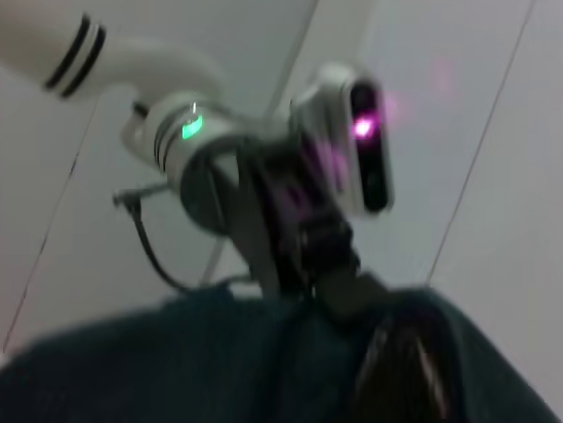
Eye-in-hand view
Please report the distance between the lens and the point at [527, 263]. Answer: 56.2 centimetres
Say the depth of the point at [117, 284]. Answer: 140.6 centimetres
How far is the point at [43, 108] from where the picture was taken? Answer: 134.8 centimetres
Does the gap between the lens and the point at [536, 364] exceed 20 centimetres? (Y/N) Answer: Y
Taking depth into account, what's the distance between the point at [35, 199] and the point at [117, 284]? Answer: 25.8 centimetres
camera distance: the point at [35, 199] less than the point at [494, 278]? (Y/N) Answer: N
